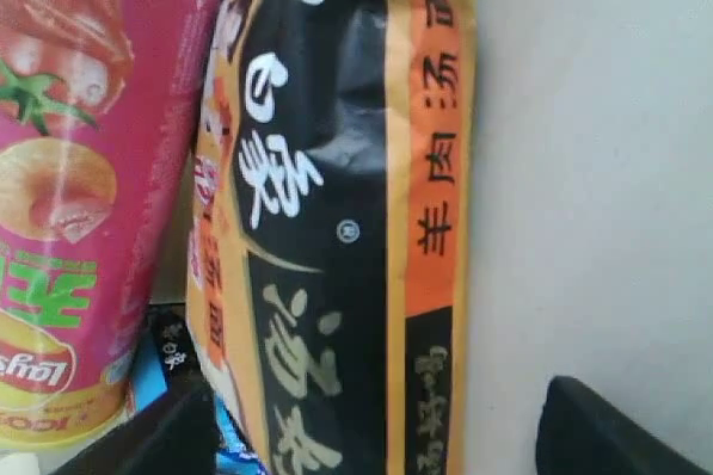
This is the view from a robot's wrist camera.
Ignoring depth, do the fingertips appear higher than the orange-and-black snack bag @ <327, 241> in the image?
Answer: No.
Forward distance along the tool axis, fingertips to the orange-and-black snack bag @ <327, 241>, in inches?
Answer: 0.5 in ahead.
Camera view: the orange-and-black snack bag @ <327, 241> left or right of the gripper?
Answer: Left, that's it.
